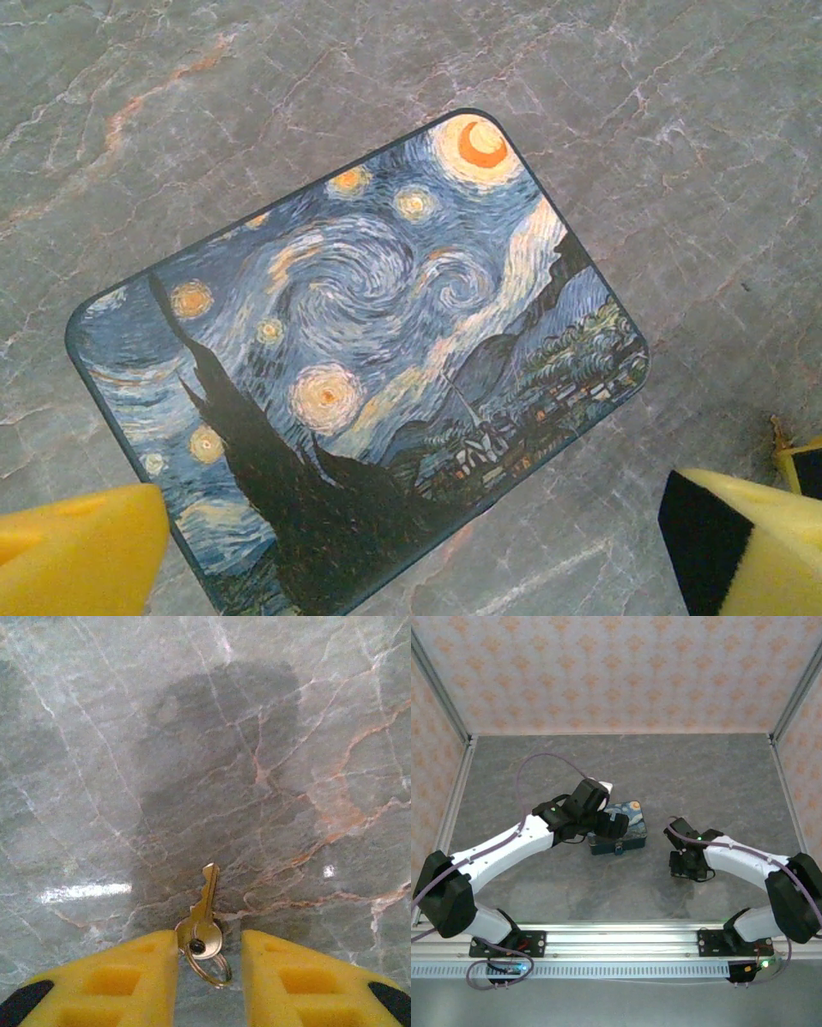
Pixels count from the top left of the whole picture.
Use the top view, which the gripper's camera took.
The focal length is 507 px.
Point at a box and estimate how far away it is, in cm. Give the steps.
Position in the image: (359, 359)
Edges: (274, 203), (460, 528)
Size in the image = √((460 − 274)² + (528 − 203)²) = 374 px
Real size ≈ 12.8 cm
Depth = focal length × real size / size in the image = 507 × 12.8 / 374 = 17.4 cm
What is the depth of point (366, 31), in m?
0.28
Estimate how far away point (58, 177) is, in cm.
23.9
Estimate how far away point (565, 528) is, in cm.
24.7
